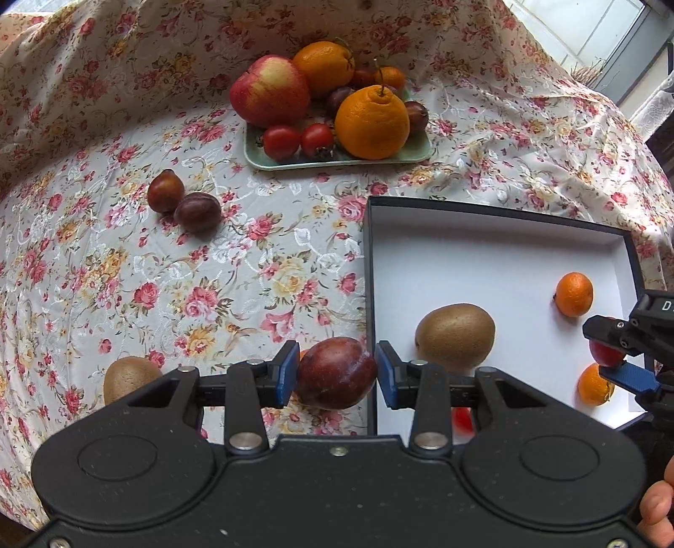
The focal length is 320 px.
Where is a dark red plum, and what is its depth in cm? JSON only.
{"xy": [337, 371], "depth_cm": 13.5}
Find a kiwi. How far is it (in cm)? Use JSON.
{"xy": [129, 377], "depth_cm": 17.0}
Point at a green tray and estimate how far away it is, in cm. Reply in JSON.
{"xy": [405, 158], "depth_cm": 29.2}
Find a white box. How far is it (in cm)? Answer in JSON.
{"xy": [485, 253], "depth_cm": 26.3}
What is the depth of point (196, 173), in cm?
27.2
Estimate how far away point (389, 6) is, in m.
0.253
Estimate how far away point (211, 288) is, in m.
0.235
